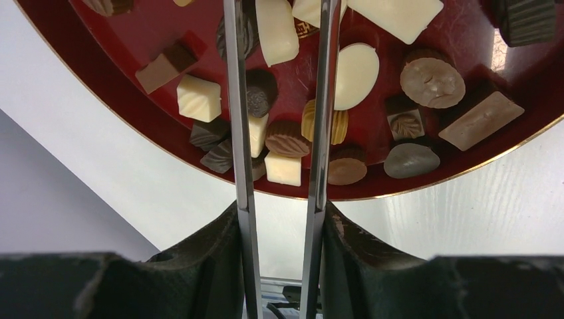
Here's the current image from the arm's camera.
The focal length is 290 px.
- What is the longest measurement of the chocolate at (175, 60) in cm?
- Estimated 3.8 centimetres.
- Does the chocolate at (175, 60) measure less than 3 centimetres from side to side?
- Yep.
- What depth does the camera see the chocolate at (175, 60) at in cm?
- 17.4 centimetres or so.
